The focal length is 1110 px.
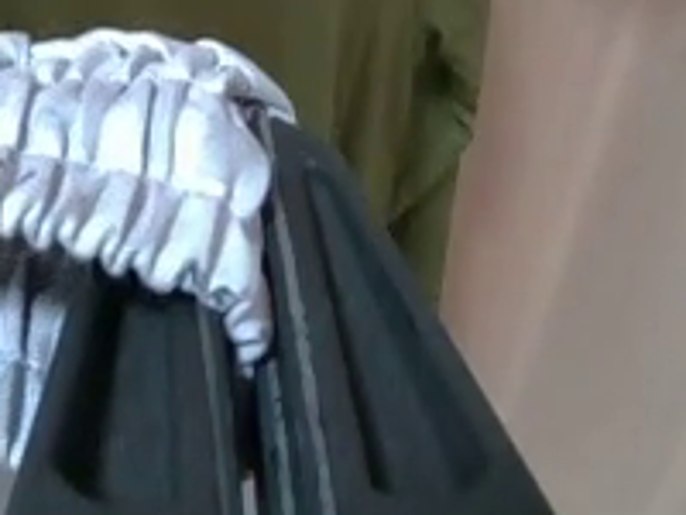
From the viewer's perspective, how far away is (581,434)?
801 millimetres

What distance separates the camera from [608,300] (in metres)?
0.743

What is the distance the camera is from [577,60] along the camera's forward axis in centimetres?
65.9

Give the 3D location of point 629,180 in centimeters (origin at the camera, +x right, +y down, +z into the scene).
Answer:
(16.5, -4.7, 69.7)

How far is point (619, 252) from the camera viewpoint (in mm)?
724

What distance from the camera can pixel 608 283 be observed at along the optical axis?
735mm

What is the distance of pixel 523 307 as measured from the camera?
752 mm

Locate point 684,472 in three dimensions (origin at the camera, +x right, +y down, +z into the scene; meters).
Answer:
(0.224, 0.143, 0.809)

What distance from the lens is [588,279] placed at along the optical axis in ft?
2.419

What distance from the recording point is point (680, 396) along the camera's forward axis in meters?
0.775

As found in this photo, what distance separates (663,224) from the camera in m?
0.711
